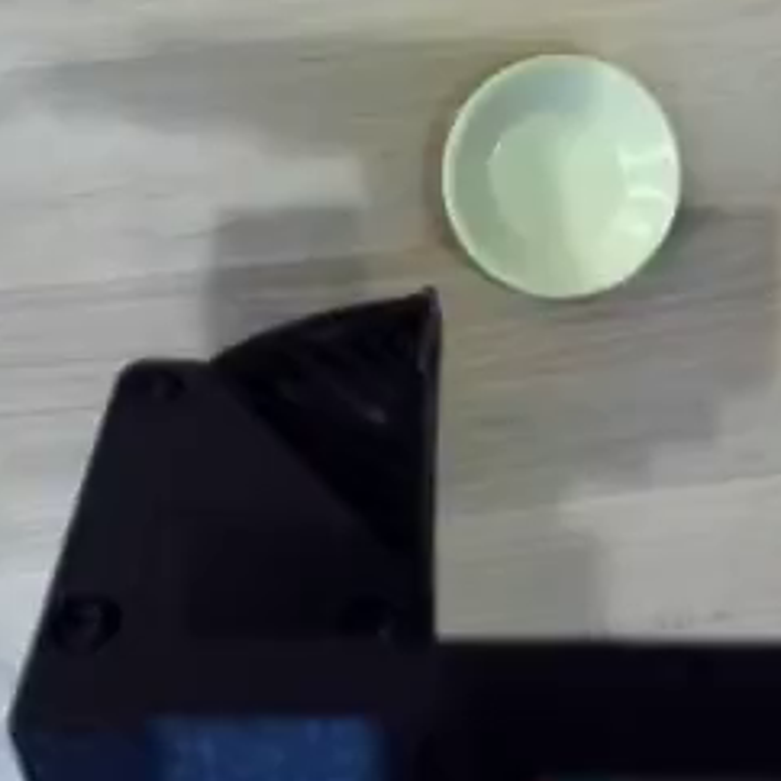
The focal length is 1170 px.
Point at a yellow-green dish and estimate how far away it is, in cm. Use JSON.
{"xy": [559, 175], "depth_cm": 39.3}
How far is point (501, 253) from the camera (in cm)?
38.9
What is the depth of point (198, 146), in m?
0.383
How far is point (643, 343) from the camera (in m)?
0.404
